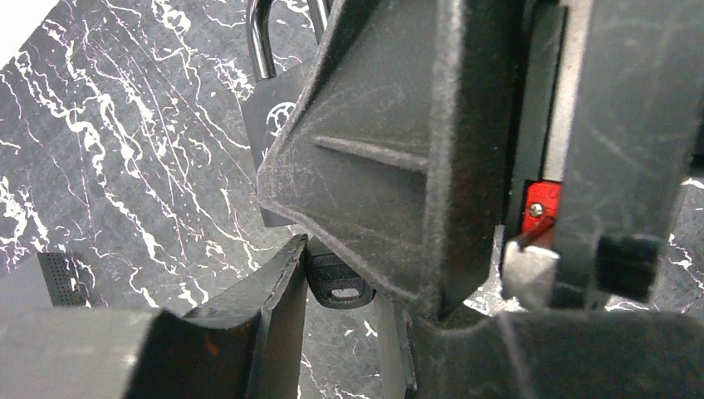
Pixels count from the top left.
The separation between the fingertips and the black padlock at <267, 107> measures 6.2 centimetres.
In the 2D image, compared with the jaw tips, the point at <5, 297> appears lower.
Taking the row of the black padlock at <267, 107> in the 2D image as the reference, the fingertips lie below it.
